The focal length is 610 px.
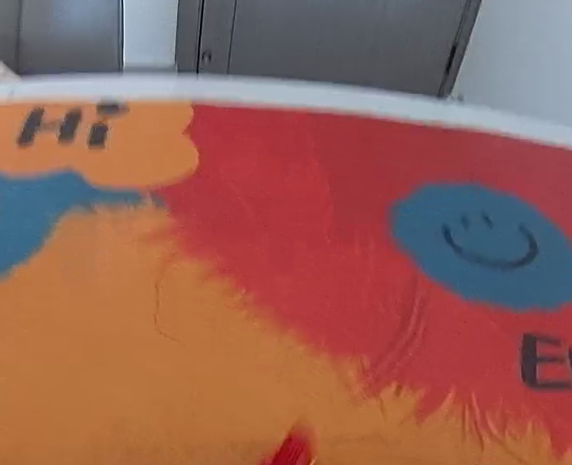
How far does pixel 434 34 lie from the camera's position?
1.776 metres

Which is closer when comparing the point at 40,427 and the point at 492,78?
the point at 40,427

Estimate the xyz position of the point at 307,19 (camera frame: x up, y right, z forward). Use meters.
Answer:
(0.645, 0.055, 1.740)

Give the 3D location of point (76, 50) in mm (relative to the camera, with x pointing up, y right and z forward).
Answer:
(240, -268, 719)

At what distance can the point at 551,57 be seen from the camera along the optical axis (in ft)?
4.171

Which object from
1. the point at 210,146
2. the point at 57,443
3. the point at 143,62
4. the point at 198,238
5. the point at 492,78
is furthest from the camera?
the point at 143,62

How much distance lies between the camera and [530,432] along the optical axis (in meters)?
0.188

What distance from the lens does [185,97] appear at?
1.105 feet

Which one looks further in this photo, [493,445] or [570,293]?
[570,293]

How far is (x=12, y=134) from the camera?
29.5cm

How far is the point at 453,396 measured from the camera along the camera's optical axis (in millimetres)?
197

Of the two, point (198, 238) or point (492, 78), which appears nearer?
point (198, 238)

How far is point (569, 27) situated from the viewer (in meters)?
1.194

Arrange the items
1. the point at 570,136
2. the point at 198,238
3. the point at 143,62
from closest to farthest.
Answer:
the point at 198,238
the point at 570,136
the point at 143,62

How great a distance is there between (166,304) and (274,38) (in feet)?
5.503

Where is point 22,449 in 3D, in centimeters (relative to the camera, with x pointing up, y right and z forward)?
(-6.2, -8.2, 16.2)

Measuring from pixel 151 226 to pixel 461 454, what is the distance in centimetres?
15.1

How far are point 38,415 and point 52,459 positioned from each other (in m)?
0.017

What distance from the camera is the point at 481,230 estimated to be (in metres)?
0.274

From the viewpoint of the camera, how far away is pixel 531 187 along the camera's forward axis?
1.027 feet

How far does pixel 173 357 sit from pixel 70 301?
0.047m

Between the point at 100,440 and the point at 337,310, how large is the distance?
98 mm

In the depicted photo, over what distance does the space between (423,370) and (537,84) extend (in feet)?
4.331
